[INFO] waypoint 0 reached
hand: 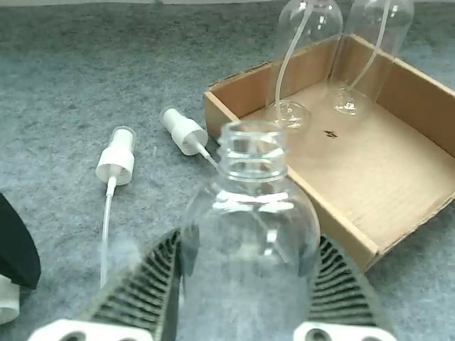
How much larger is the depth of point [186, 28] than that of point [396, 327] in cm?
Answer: about 18.5 cm
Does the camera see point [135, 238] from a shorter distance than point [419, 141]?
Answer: yes
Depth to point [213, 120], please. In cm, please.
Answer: about 23.4 cm
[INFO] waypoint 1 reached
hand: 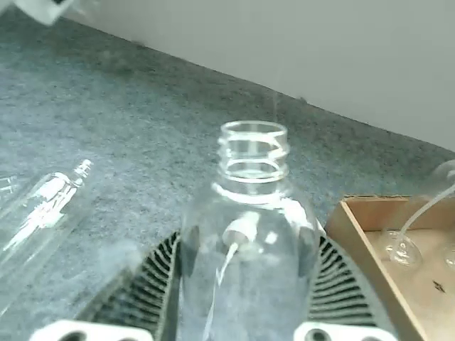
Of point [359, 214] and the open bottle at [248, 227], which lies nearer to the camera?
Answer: the open bottle at [248, 227]
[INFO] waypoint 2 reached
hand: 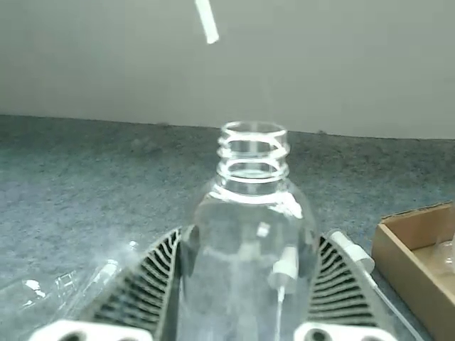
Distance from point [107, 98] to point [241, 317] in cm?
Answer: about 51.2 cm
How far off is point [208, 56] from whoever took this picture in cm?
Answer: about 44.2 cm
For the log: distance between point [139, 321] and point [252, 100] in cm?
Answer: about 40.8 cm
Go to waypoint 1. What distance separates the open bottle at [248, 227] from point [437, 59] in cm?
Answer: about 40.0 cm
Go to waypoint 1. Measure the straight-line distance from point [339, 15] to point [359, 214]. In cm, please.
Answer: about 24.6 cm
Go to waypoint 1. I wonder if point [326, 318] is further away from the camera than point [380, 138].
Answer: no
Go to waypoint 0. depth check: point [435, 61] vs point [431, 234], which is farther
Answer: point [435, 61]
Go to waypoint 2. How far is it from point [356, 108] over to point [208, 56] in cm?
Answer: about 21.2 cm
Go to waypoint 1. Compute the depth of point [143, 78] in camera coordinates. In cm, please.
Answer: about 39.8 cm
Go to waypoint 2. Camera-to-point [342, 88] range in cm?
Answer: about 41.9 cm
